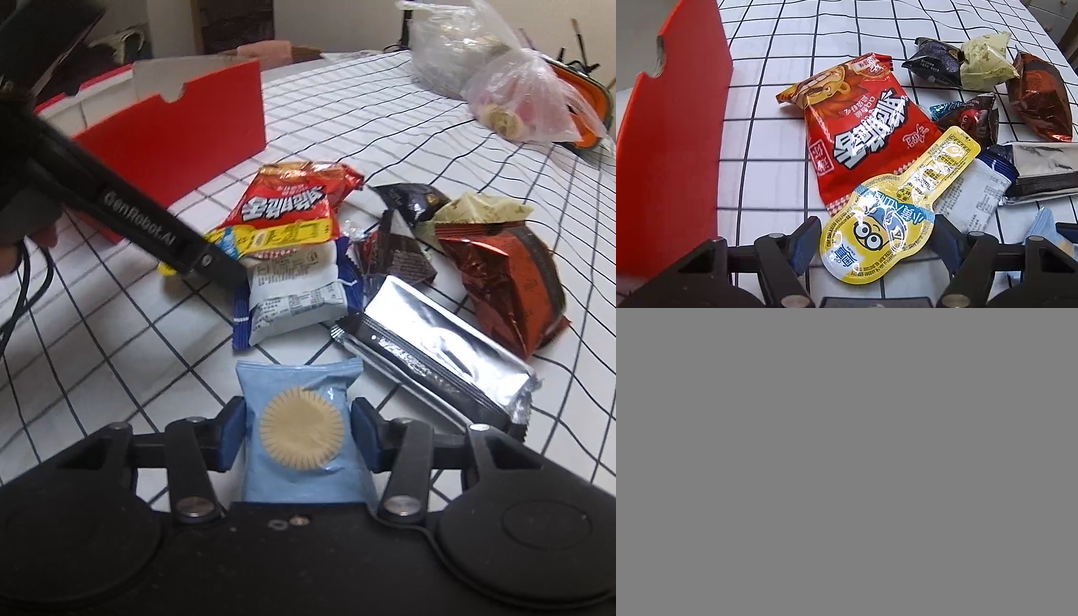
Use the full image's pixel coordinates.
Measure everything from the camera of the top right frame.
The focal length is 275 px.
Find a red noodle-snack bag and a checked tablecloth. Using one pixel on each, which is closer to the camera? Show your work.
Red noodle-snack bag: pixel (864, 125), depth ≈ 18.5 cm
Checked tablecloth: pixel (842, 22), depth ≈ 28.4 cm
Compare the depths: 18.5 < 28.4
Closer: red noodle-snack bag
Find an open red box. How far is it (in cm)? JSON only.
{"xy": [671, 131], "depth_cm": 11.1}
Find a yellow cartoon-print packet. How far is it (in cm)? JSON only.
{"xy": [897, 204], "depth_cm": 15.3}
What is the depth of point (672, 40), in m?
0.108
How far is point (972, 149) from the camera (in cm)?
16.8
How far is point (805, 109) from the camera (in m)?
0.184
